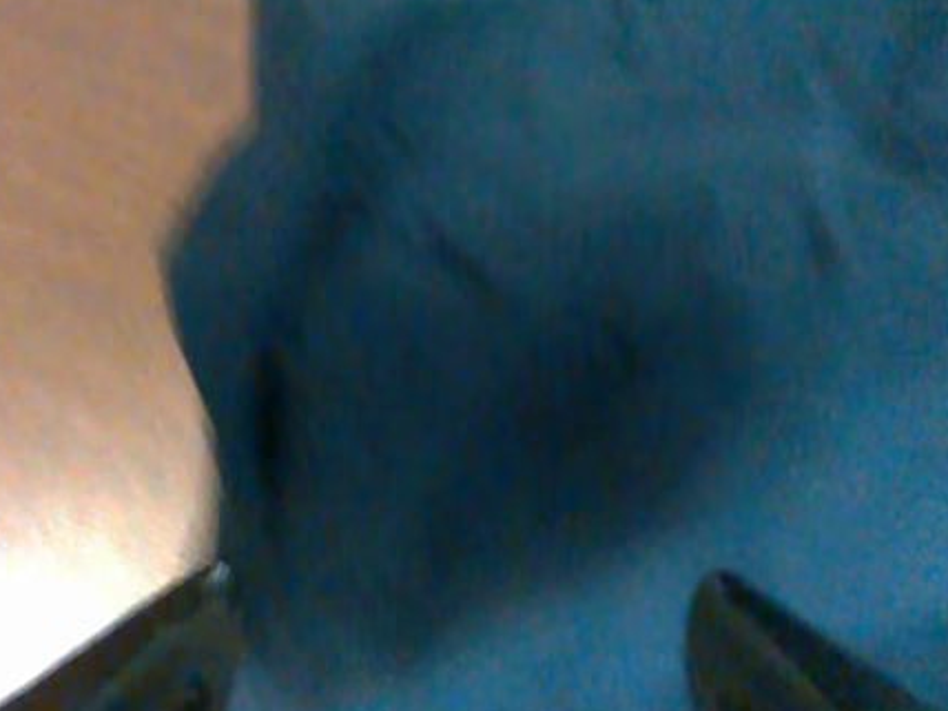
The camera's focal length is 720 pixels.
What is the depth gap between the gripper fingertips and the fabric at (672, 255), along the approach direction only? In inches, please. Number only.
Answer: 6.2
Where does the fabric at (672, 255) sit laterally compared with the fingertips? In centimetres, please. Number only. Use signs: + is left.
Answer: -6.9
